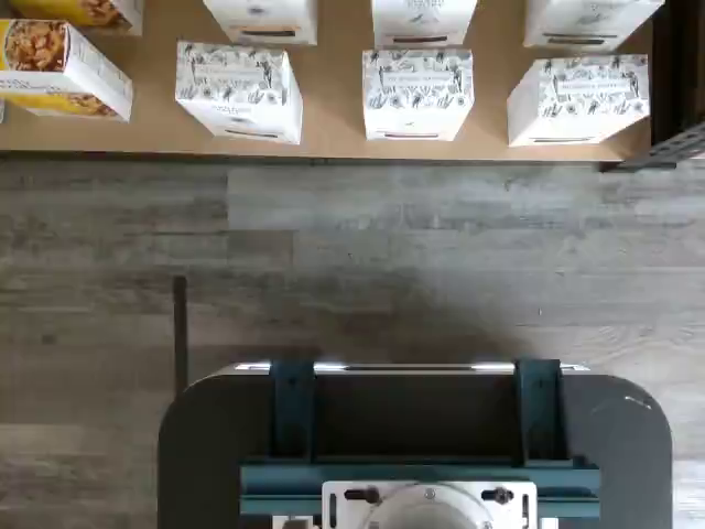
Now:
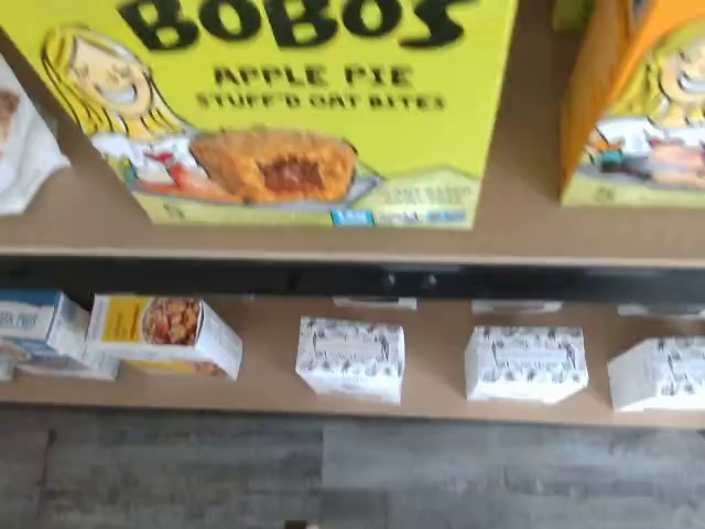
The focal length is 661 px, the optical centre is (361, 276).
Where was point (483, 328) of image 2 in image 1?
[370, 52]
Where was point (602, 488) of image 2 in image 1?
[495, 222]
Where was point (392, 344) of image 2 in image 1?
[275, 69]
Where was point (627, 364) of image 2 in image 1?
[520, 93]
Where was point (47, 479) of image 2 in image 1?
out of view
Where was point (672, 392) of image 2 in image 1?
[554, 114]
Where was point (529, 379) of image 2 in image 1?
[414, 105]
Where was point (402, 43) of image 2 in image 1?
out of view
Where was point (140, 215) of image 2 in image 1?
out of view
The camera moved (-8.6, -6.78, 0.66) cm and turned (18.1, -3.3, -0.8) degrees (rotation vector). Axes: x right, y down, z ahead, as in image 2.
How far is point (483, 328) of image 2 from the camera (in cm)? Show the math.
In image 1: (370, 52)
Lens distortion: small
Without the rotation = (370, 52) rotated by (-18.1, 3.3, 0.8) degrees = (409, 269)
Parallax in x = 409 − 483 = -74 px
Pixels from centre = 409 − 361 = 48 px
Depth = (focal length × move right − pixels from centre × move ahead) / parallax = (661 × (-8.6) − 48 × 0.66) / (-74) = (-5684.6 − 31.68) / (-74) = -5716.28 / (-74) = 77.2 cm
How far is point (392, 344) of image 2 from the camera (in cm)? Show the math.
In image 1: (275, 69)
Lens distortion: small
Without the rotation = (275, 69) rotated by (-18.1, 3.3, 0.8) degrees = (318, 284)
Parallax in x = 318 − 392 = -74 px
Pixels from centre = 318 − 361 = -43 px
Depth = (focal length × move right − pixels from centre × move ahead) / parallax = (661 × (-8.6) − (-43) × 0.66) / (-74) = (-5684.6 − (-28.38)) / (-74) = -5656.22 / (-74) = 76.4 cm
